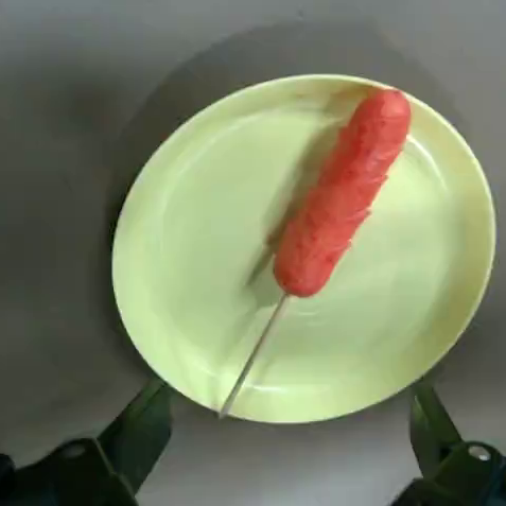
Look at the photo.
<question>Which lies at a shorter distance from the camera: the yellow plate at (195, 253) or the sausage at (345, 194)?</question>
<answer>the sausage</answer>
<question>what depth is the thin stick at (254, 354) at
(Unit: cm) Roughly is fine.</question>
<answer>about 22 cm</answer>
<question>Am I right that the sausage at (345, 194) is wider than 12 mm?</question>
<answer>yes</answer>
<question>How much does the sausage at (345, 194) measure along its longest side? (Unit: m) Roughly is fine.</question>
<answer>about 0.10 m</answer>
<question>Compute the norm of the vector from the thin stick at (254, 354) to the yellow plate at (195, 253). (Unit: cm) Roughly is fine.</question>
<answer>about 6 cm</answer>
